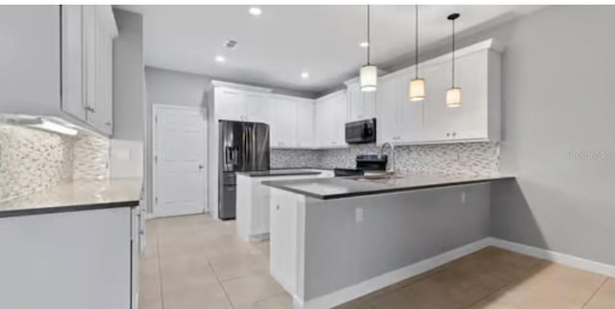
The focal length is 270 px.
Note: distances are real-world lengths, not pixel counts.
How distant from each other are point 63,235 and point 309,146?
4732 millimetres

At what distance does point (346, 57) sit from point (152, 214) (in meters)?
4.26

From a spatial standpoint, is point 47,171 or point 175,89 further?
point 175,89

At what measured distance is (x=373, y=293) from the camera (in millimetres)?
2271

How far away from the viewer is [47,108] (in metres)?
1.19

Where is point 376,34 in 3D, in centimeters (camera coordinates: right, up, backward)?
(88, 154, -346)

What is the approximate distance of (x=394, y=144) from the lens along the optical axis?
414 cm

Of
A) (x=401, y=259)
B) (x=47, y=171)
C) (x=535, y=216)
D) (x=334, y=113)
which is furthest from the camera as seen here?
(x=334, y=113)

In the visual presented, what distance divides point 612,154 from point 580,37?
118cm

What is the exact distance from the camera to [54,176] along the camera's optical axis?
2.12 m

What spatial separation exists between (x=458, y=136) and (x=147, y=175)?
4896 mm

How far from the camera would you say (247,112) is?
16.6ft

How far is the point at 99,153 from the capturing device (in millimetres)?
2822

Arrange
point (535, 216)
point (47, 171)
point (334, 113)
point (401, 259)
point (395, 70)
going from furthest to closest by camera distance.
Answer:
point (334, 113) > point (395, 70) > point (535, 216) > point (401, 259) > point (47, 171)

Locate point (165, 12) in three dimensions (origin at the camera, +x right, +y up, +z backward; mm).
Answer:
(-1532, 1532, -2934)

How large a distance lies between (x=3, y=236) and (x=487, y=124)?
12.8 feet

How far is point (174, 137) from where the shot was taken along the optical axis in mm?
4980

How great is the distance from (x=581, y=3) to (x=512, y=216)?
2325 millimetres

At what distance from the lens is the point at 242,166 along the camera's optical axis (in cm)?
483

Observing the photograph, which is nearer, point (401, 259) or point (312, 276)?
point (312, 276)

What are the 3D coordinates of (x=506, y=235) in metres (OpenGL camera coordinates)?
(2.41, -0.98, -3.28)

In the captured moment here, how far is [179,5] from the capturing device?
9.15ft

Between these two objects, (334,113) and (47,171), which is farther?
(334,113)
